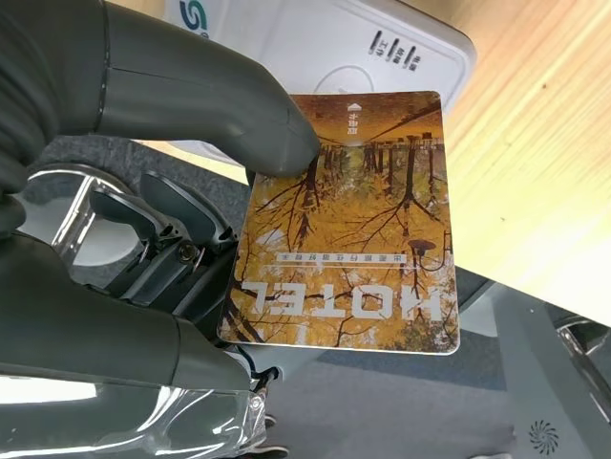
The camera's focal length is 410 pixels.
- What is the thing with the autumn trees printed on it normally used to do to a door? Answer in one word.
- Unlock
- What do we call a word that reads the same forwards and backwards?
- A word that reads the same in both directions is called a palindrome.
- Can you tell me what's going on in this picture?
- Dark robotic fingers are holding a hotel key card with an orange autumn tree scene, next to a white device on a light wooden surface.
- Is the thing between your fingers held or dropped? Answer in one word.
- Held
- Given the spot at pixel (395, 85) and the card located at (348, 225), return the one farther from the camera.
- The spot at pixel (395, 85)
